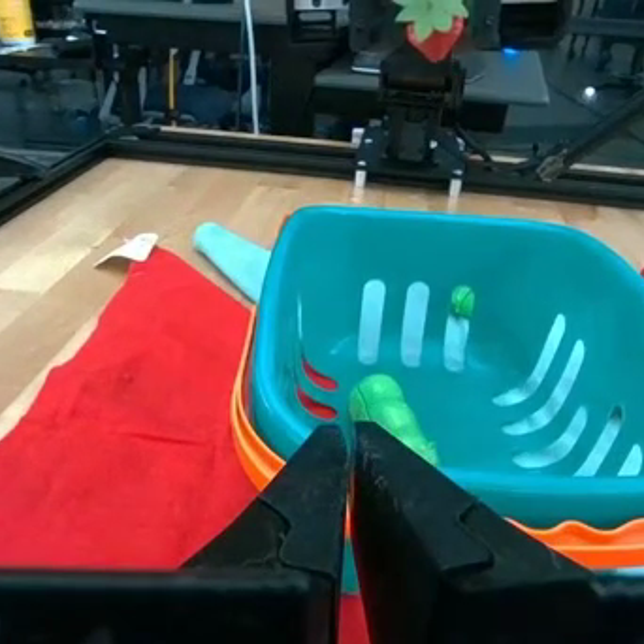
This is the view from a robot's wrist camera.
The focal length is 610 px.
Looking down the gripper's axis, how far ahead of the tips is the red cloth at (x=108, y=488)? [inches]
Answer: approx. 5.4 in
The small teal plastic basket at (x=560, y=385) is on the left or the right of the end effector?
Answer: right
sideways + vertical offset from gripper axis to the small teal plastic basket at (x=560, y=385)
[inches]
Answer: right by 5.1 in, then down by 2.9 in
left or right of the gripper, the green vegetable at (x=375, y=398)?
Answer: right
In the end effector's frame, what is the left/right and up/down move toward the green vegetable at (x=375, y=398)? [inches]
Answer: right by 1.2 in, then down by 2.8 in
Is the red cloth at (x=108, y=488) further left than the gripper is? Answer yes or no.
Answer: yes
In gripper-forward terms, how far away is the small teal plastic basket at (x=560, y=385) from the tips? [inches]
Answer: approx. 7.7 in
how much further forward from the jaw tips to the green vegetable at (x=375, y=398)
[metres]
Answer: approx. 0.174 m
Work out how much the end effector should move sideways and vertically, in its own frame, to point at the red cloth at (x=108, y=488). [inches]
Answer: left by 3.7 in, then down by 3.9 in
